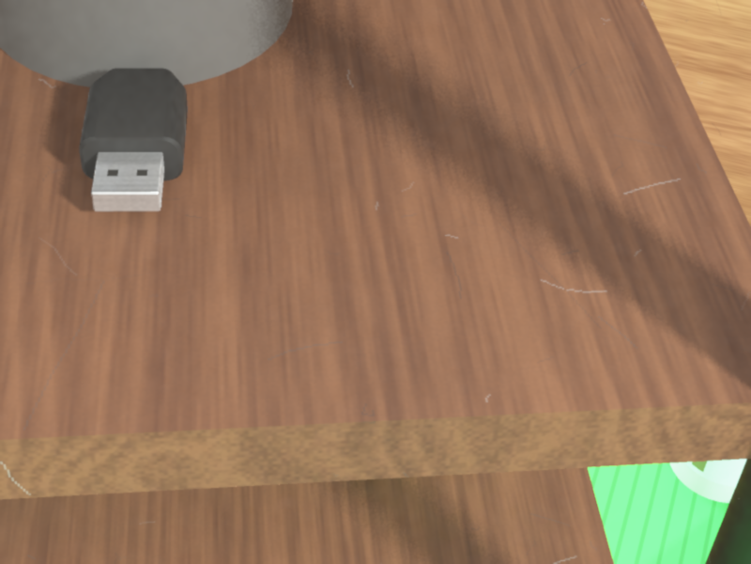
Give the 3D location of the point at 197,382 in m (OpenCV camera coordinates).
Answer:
(-0.029, 0.016, 0.202)

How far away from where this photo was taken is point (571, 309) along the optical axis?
8.59 inches

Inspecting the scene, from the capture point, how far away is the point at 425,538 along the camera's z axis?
33.9 cm

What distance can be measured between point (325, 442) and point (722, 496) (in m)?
0.537

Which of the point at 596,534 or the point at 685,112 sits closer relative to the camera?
the point at 685,112

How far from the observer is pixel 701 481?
2.264 feet

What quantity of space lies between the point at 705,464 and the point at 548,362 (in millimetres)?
503

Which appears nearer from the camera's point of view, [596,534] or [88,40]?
[88,40]

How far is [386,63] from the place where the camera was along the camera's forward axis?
270mm

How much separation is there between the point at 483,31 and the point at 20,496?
5.73 inches

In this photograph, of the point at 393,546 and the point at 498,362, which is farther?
the point at 393,546

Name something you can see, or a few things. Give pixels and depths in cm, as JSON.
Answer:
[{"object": "USB stick", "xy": [133, 137], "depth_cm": 23.1}]

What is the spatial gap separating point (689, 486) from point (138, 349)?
54.7cm

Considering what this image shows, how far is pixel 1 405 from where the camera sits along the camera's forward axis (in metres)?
0.197

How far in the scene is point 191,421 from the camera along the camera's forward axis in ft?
0.645

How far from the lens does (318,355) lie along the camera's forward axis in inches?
8.18

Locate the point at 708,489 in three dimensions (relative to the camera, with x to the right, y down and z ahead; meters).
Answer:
(0.184, 0.114, 0.691)

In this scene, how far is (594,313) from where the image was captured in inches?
8.58
